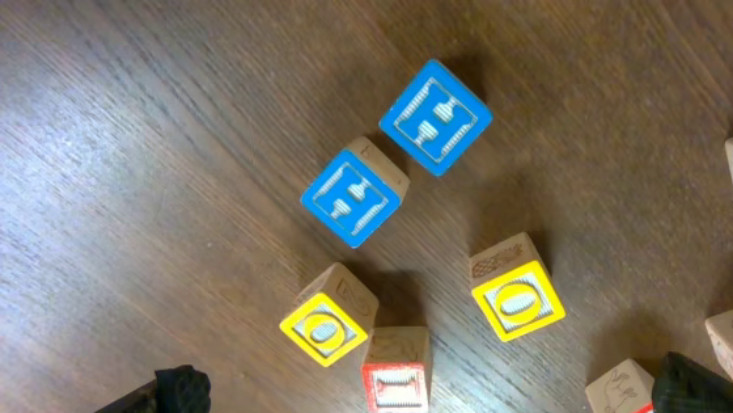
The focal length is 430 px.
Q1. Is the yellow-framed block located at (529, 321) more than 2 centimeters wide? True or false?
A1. True

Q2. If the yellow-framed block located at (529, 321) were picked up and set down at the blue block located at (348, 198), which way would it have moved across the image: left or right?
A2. Left

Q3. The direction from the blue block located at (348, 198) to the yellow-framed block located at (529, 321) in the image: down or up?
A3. Down

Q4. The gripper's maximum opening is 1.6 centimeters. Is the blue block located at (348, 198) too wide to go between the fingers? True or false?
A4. True

